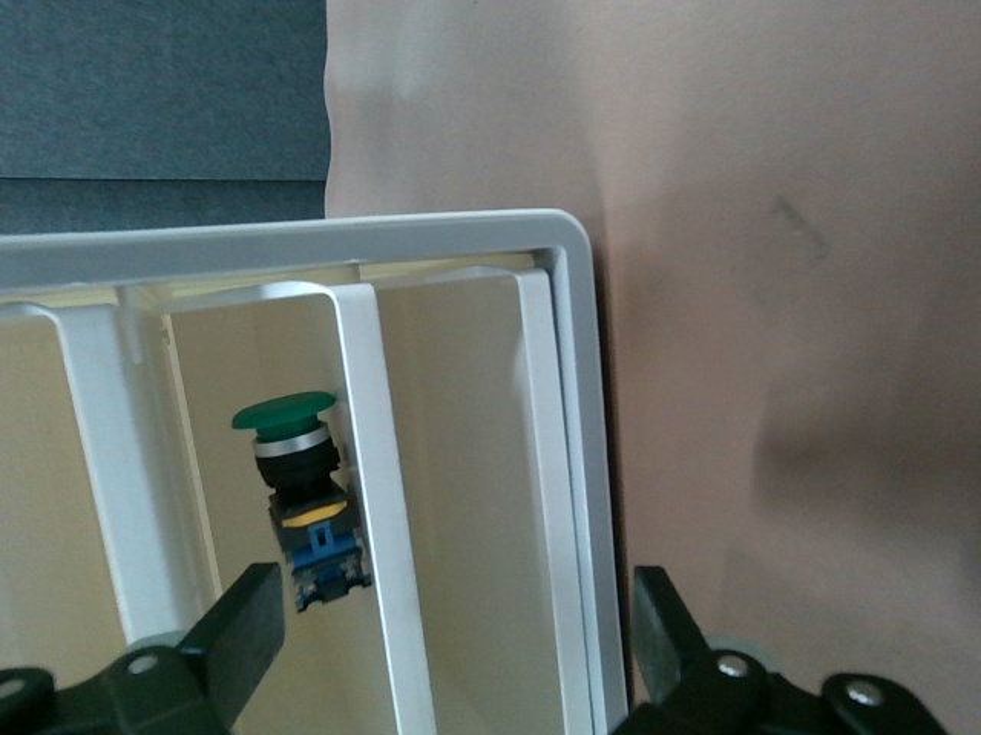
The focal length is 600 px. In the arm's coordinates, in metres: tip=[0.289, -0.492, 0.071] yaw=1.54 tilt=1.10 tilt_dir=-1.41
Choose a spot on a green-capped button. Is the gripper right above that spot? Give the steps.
Green-capped button: pixel (284, 417)
Going straight down, the gripper lands at: (673, 526)
Offset right in the image ≈ -0.088 m
Offset up in the image ≈ 0.032 m
Image right, in the arm's axes = (cos(yaw), sin(yaw)) = (cos(1.54), sin(1.54)) = (0.031, 1.000)
Image up, in the arm's axes = (-sin(yaw), cos(yaw)) = (-1.000, 0.031)
Move = offset right × image right + offset up × image up = -0.088 × (0.031, 1.000) + 0.032 × (-1.000, 0.031) = (-0.035, -0.087) m
Target = tip + move = (0.289, -0.492) + (-0.035, -0.087) = (0.254, -0.579) m
Distance to move = √((-0.035)² + (-0.087)²) = 0.094 m
Lined up (within 0.02 m)? 0.094 ≥ 0.02, so no
